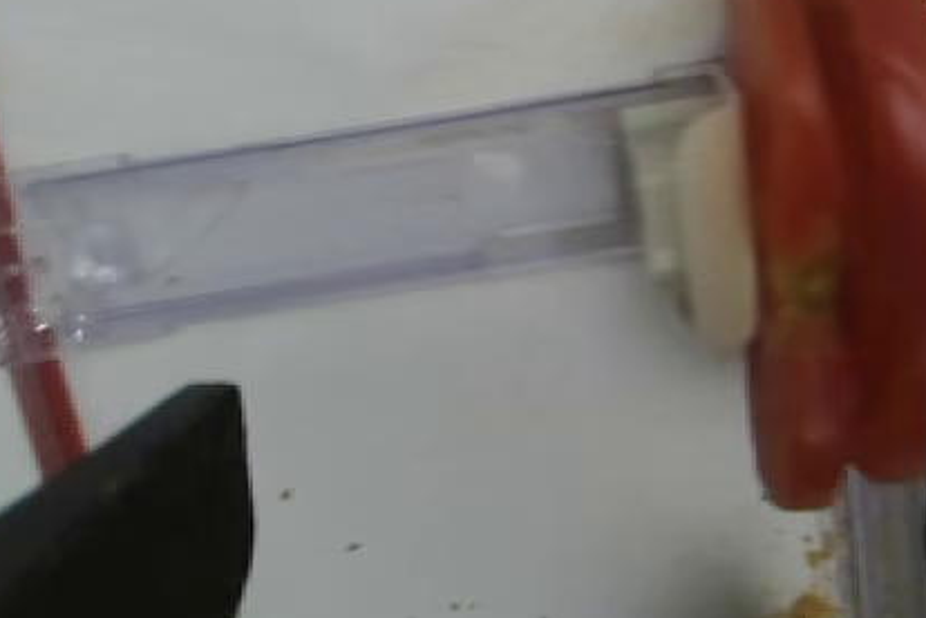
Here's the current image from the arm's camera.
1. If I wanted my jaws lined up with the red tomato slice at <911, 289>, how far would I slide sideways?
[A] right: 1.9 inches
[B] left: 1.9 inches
A
